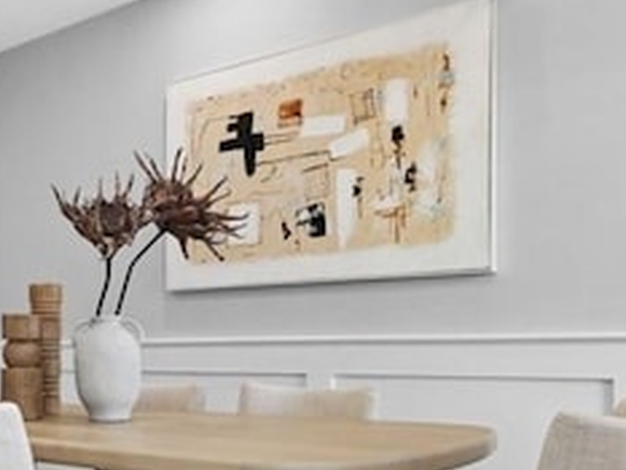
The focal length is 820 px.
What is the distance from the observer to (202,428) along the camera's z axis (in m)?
1.84

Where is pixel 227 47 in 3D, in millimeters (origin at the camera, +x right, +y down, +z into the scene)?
(-401, -811, 3732)

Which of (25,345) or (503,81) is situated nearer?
(25,345)

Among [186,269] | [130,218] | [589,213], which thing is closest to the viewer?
[130,218]

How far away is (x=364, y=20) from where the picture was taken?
3402 millimetres

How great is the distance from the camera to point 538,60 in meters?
3.07

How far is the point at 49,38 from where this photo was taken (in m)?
4.31

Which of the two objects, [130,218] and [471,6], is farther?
[471,6]

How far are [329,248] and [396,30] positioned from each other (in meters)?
0.83

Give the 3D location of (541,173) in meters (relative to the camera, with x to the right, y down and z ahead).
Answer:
(0.72, -0.19, 3.03)

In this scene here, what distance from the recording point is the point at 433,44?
3222 mm

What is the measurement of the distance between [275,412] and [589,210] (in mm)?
1264

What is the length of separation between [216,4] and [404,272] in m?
1.52

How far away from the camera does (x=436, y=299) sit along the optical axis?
3.16 metres

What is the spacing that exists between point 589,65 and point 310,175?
39.8 inches

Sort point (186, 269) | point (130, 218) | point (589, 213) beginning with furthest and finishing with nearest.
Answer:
point (186, 269), point (589, 213), point (130, 218)

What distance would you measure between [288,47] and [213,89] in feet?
1.25

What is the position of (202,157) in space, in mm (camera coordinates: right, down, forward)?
(-504, -339, 3691)

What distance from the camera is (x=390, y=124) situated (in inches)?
128

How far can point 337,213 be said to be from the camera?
10.9 ft

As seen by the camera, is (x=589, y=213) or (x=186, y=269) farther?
(x=186, y=269)

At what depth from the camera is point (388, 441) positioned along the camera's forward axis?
1.63 metres

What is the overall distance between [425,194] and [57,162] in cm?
202
